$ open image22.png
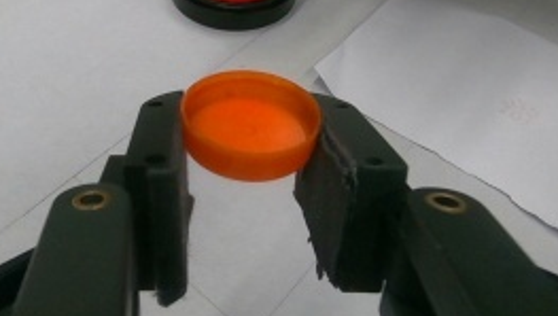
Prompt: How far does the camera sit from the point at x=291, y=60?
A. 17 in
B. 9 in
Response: B

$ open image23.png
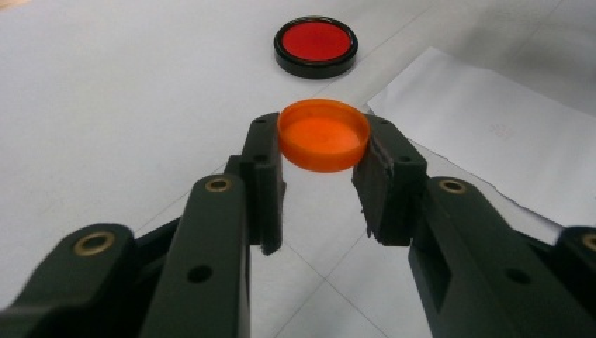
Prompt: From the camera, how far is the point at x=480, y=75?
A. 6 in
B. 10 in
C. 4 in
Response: B

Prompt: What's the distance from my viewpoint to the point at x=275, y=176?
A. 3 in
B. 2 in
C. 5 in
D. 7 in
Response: A

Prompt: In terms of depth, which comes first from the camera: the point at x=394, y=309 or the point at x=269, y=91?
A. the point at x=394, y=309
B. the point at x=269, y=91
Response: A

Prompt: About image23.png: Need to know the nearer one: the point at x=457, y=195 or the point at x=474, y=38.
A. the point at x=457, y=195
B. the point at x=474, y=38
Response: A

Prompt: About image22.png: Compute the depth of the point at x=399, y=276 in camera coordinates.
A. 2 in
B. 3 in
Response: B

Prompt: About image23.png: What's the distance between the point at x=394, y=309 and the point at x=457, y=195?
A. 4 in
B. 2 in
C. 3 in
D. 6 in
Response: A

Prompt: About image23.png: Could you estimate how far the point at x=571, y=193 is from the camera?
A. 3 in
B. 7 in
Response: B

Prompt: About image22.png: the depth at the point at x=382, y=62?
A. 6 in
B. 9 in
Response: B

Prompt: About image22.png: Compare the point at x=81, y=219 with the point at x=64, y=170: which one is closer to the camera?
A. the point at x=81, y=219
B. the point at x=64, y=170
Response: A

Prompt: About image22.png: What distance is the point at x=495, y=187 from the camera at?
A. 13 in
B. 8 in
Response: B

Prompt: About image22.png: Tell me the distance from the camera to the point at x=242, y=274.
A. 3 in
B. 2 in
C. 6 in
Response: C

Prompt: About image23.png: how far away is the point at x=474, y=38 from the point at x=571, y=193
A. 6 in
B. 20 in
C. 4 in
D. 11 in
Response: A

